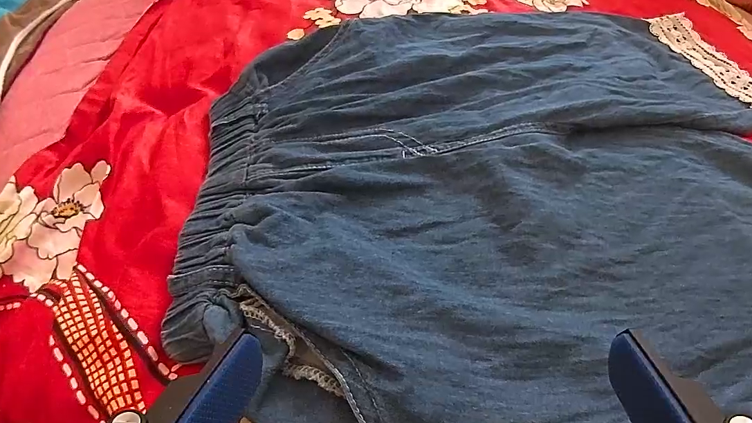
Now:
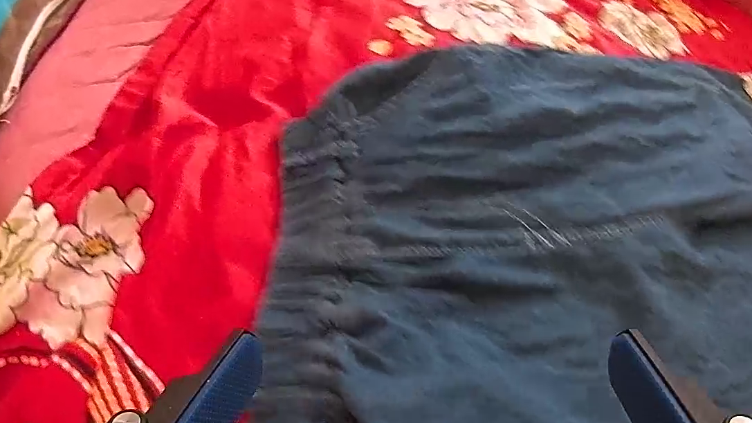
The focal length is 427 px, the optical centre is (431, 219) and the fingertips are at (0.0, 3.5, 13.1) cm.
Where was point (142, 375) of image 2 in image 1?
[100, 292]
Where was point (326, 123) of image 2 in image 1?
[244, 93]
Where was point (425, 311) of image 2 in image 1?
[307, 206]
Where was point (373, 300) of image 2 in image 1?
[265, 199]
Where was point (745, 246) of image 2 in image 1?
[628, 147]
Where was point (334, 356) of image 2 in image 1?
[231, 238]
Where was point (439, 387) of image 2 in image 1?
[310, 253]
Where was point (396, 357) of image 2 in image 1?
[279, 235]
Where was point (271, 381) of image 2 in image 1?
[187, 266]
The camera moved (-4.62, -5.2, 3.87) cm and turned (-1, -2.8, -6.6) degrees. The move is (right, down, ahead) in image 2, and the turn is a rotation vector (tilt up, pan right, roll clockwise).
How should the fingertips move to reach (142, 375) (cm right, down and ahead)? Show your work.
Same point in image 1: (100, 292)
Lens distortion: too large to triangulate
Depth by eye ≈ 13.8 cm
Right of the camera ≈ -11.9 cm
Down from the camera ≈ 6.4 cm
From the fingertips = (right, down, depth) − fingertips = (-11.9, 6.4, 13.8) − (0.0, 3.5, 13.1) = (-11.9, 2.9, 0.7) cm
If I closed now, would that point be between the fingertips? no
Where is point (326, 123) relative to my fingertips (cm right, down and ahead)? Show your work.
Same point in image 1: (244, 93)
Lens distortion: too large to triangulate
Depth by eye ≈ 23.6 cm
Right of the camera ≈ -6.1 cm
Down from the camera ≈ -5.5 cm
From the fingertips = (right, down, depth) − fingertips = (-6.1, -5.5, 23.6) − (0.0, 3.5, 13.1) = (-6.1, -9.0, 10.5) cm
If I closed now, would that point be between the fingertips? no
